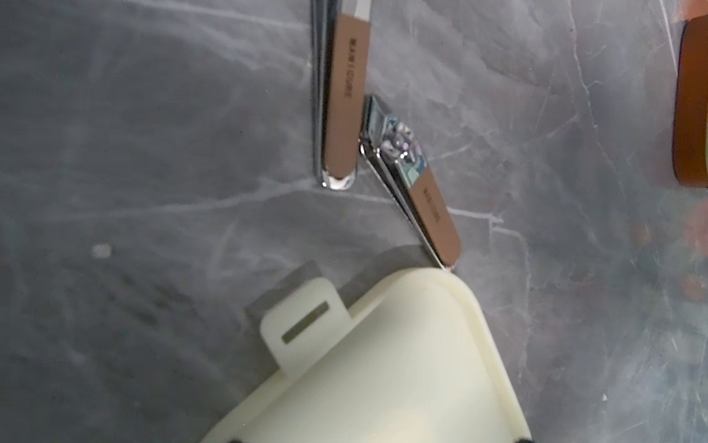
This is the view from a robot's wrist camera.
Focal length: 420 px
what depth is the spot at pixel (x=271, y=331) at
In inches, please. approx. 4.2 inches
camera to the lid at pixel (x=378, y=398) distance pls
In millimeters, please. approx. 121 millimeters
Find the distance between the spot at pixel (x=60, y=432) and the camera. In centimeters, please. approx. 8.3 centimeters
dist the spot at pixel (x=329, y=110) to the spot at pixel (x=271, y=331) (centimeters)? approx. 5.4 centimeters
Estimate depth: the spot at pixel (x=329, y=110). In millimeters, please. approx. 108 millimeters
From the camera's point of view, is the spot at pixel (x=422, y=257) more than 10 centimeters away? yes
